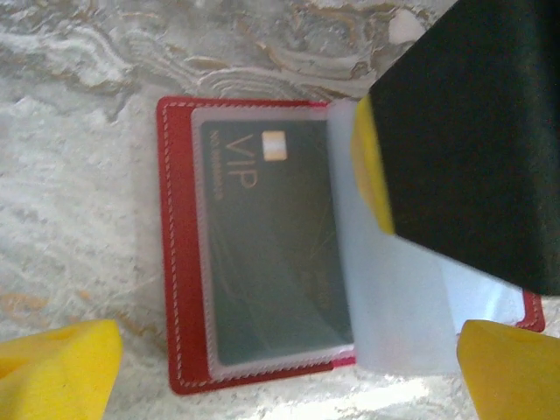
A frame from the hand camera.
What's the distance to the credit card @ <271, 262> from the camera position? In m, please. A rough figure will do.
0.12
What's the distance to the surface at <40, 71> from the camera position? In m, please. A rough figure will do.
0.12
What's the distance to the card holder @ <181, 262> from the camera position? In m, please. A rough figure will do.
0.12
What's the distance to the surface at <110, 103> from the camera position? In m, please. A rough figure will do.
0.13
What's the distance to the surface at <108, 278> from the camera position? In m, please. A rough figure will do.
0.12
